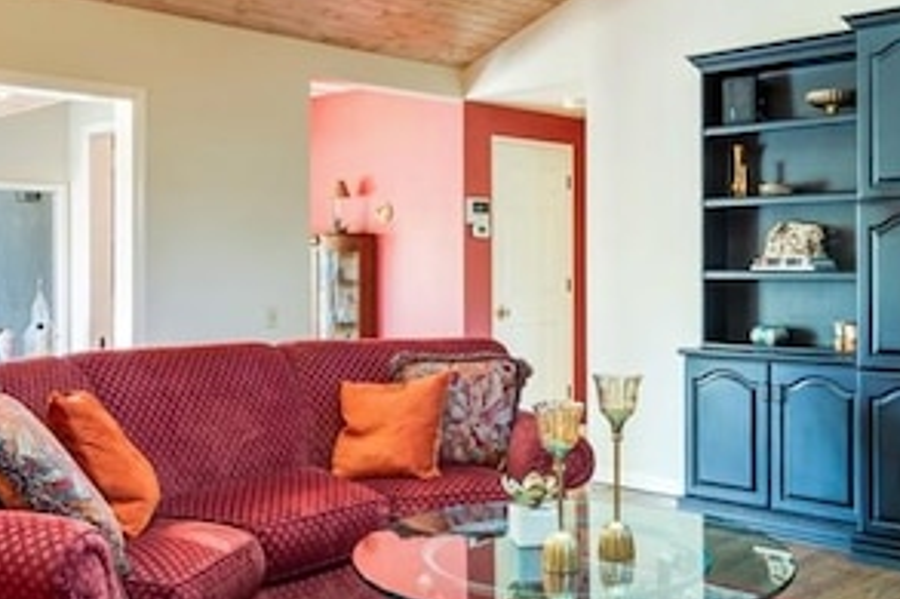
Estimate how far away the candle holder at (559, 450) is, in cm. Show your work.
Edge pixels: (543, 401), (564, 528)
Physical span ≈ 34.6 cm
Span in pixels = √((564 - 543)² + (528 - 401)²) = 129 px
Focal length ≈ 1060 px
Distance from the camera = focal length · physical span / span in pixels = 1060 · 34.6 / 129 = 284.3 cm
